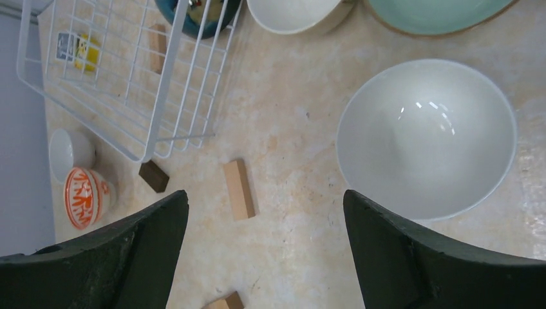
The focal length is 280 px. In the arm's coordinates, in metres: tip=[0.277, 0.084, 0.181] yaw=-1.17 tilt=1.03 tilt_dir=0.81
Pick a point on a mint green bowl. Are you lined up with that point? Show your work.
Mint green bowl: pixel (416, 17)
Spot straight below the gripper: (357, 181)
Gap right in the image ≈ 0.060 m
Gap up in the image ≈ 0.145 m
Image right, in the arm's axes = (cos(yaw), sin(yaw)) = (cos(-1.17), sin(-1.17)) = (0.390, -0.921)
Image up, in the arm's axes = (-sin(yaw), cos(yaw)) = (0.921, 0.390)
Move = gap right * image right + gap up * image up = 0.060 * (0.390, -0.921) + 0.145 * (0.921, 0.390) = (0.157, 0.001) m
New position = tip + move = (0.277, 0.084) + (0.157, 0.001) = (0.434, 0.085) m
Distance to move = sqrt(0.157^2 + 0.001^2) = 0.157 m
Lined up (within 0.02 m)? 0.157 >= 0.02, so no
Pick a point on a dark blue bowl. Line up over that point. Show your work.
Dark blue bowl: pixel (192, 27)
Spot straight below the gripper: (357, 181)
Gap right in the image ≈ -0.180 m
Gap up in the image ≈ 0.184 m
Image right, in the arm's axes = (cos(yaw), sin(yaw)) = (cos(-1.17), sin(-1.17)) = (0.390, -0.921)
Image up, in the arm's axes = (-sin(yaw), cos(yaw)) = (0.921, 0.390)
Move = gap right * image right + gap up * image up = -0.180 * (0.390, -0.921) + 0.184 * (0.921, 0.390) = (0.099, 0.238) m
New position = tip + move = (0.277, 0.084) + (0.099, 0.238) = (0.376, 0.322) m
Distance to move = sqrt(0.099^2 + 0.238^2) = 0.258 m
Lined up before the move (within 0.02 m)? 0.258 >= 0.02, so no
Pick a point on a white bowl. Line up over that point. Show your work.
White bowl: pixel (425, 145)
Spot straight below the gripper: (357, 181)
Gap right in the image ≈ 0.064 m
Gap up in the image ≈ 0.036 m
Image right, in the arm's axes = (cos(yaw), sin(yaw)) = (cos(-1.17), sin(-1.17)) = (0.390, -0.921)
Image up, in the arm's axes = (-sin(yaw), cos(yaw)) = (0.921, 0.390)
Move = gap right * image right + gap up * image up = 0.064 * (0.390, -0.921) + 0.036 * (0.921, 0.390) = (0.058, -0.045) m
New position = tip + move = (0.277, 0.084) + (0.058, -0.045) = (0.335, 0.039) m
Distance to move = sqrt(0.058^2 + (-0.045)^2) = 0.073 m
Lined up before the move (within 0.02 m)? 0.073 >= 0.02, so no
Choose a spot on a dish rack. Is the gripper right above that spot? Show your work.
Dish rack: pixel (145, 109)
Spot straight below the gripper: (357, 181)
Gap right in the image ≈ -0.364 m
Gap up in the image ≈ 0.113 m
Image right, in the arm's axes = (cos(yaw), sin(yaw)) = (cos(-1.17), sin(-1.17)) = (0.390, -0.921)
Image up, in the arm's axes = (-sin(yaw), cos(yaw)) = (0.921, 0.390)
Move = gap right * image right + gap up * image up = -0.364 * (0.390, -0.921) + 0.113 * (0.921, 0.390) = (-0.038, 0.379) m
New position = tip + move = (0.277, 0.084) + (-0.038, 0.379) = (0.239, 0.463) m
Distance to move = sqrt((-0.038)^2 + 0.379^2) = 0.381 m
Lined up (within 0.02 m)? 0.381 >= 0.02, so no
